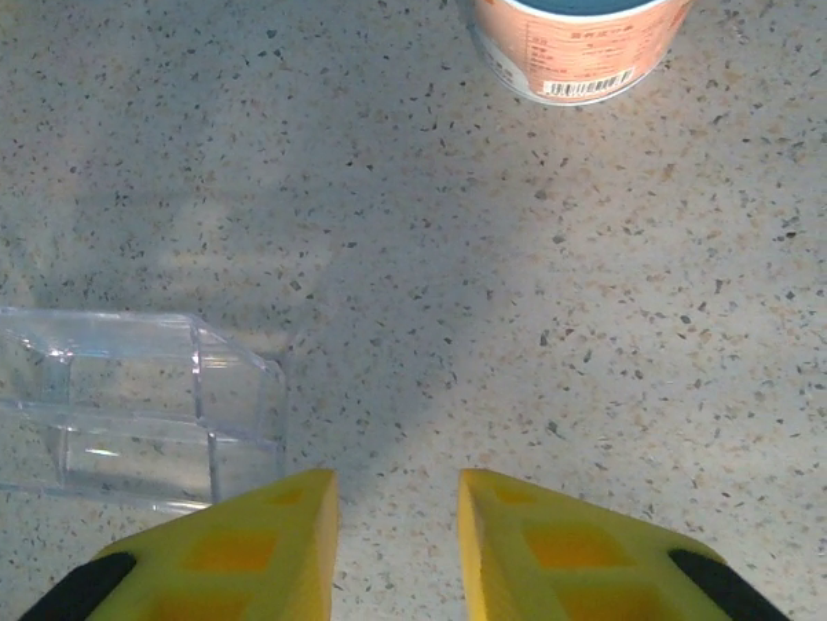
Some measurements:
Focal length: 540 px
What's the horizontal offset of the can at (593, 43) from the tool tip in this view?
It comes to 5.6 centimetres right.

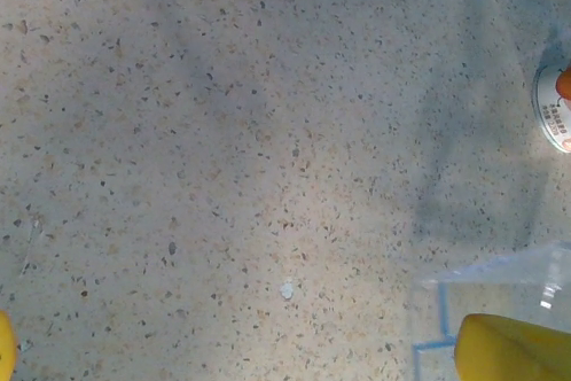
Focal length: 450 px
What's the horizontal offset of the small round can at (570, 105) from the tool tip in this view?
It comes to 25.2 centimetres right.

